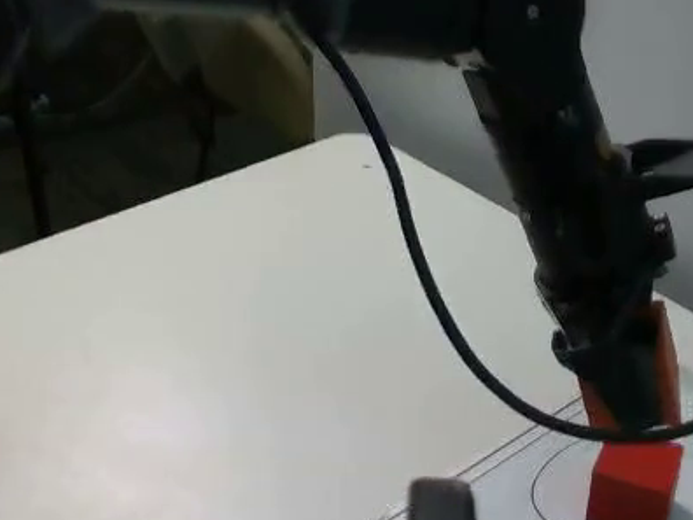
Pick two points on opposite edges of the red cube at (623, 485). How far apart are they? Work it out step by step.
Actual size ~ 5.0 cm
Opposite edges: (593, 479), (673, 497)
Size in pixels = sqrt((673 - 593)**2 + (497 - 479)**2) = 82 px
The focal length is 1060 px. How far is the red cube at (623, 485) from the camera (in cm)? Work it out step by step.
Depth = focal length * actual size / size in pixels = 1060 * 5.0 / 82 = 64.6 cm
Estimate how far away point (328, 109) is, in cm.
139.7
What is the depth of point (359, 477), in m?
0.758
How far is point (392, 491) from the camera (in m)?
0.747
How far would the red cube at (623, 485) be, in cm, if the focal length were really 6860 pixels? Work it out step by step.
Depth = focal length * actual size / size in pixels = 6860 * 5.0 / 82 = 418.3 cm
